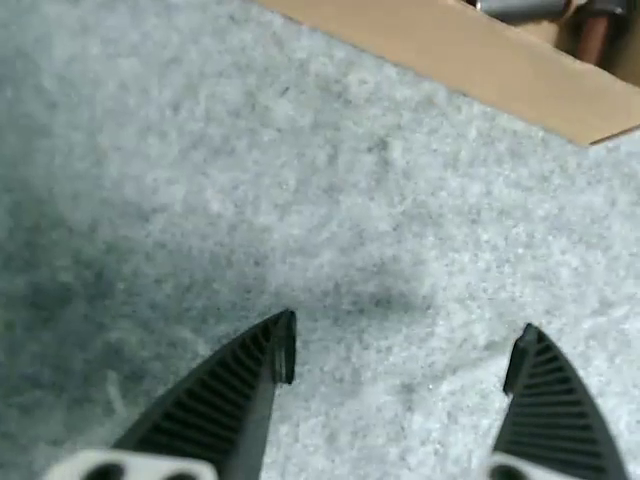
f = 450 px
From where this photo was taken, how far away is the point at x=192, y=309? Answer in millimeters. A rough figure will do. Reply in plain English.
It's 130 mm away.
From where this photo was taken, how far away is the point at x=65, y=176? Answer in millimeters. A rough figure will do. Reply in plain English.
It's 127 mm away.
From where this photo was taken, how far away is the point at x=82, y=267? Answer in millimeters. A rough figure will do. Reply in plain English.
It's 125 mm away.
